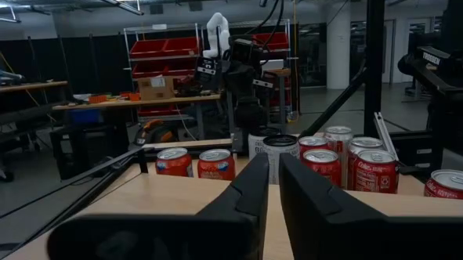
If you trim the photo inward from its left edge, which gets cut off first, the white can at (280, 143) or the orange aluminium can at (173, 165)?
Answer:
The orange aluminium can
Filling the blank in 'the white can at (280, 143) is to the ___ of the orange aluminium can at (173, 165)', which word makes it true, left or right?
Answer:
Right
